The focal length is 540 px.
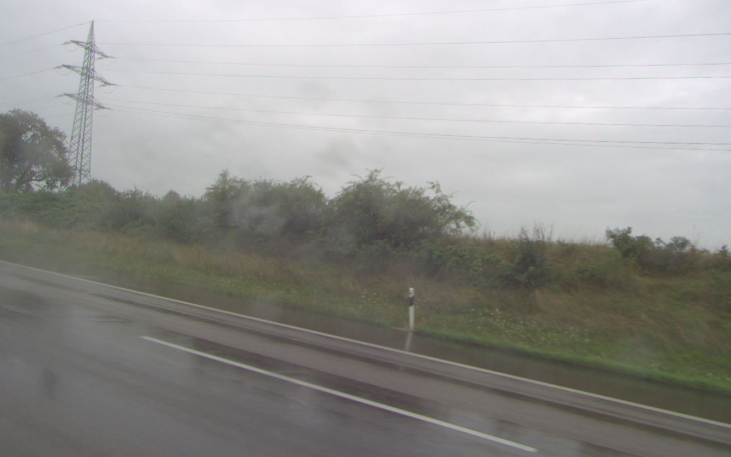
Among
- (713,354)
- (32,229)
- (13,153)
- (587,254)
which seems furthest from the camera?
(13,153)

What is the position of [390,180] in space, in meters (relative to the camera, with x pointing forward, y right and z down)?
(23.79, 1.07, -2.00)

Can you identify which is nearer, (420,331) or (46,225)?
(420,331)

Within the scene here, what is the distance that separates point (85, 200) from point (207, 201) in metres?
13.0

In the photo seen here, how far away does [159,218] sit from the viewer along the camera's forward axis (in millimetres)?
29639

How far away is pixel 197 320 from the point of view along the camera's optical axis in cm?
1016

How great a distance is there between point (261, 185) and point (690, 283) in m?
19.2

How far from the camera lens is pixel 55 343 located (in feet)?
22.6

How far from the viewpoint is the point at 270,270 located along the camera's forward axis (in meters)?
21.7

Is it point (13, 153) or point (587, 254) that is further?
point (13, 153)

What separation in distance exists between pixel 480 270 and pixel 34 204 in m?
29.9

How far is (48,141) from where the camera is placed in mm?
72636

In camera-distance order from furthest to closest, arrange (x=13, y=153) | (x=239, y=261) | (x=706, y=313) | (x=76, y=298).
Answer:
(x=13, y=153) → (x=239, y=261) → (x=706, y=313) → (x=76, y=298)

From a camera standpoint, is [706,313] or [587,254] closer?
[706,313]

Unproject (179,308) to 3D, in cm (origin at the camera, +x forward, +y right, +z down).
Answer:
(1193, -412, 172)

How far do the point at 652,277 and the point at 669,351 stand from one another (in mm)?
4685

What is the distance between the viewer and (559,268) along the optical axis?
1877 cm

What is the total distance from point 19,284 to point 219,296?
6.64 m

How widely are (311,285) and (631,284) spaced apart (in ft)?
35.9

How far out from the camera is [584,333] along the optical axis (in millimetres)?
14908

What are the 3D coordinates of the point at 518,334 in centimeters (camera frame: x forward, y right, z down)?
(1511, 433, 289)

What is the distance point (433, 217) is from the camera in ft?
71.0

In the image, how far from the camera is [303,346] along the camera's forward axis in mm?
9184
